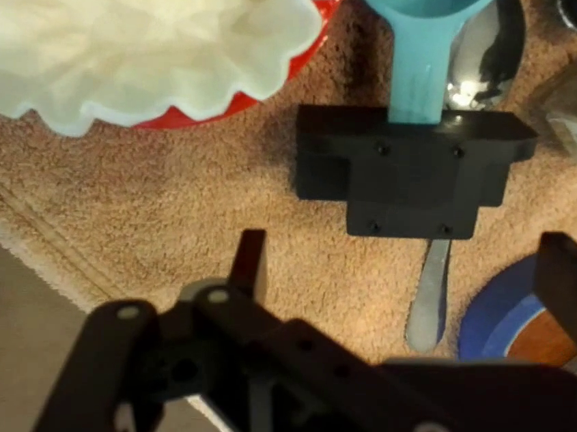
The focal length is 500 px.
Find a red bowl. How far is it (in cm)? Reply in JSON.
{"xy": [174, 120], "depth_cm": 16.5}
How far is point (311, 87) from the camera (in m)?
0.23
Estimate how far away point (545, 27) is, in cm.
23.5
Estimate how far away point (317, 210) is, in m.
0.26
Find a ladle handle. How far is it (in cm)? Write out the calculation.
Pixel: (423, 37)
Endpoints: (422, 123), (426, 21)
Span in the image = sqrt((426 - 422)^2 + (123 - 21)^2) = 102 px
Physical span: about 4.1 cm
Depth = focal length * physical span / span in the image = 500 * 4.1 / 102 = 20.1 cm
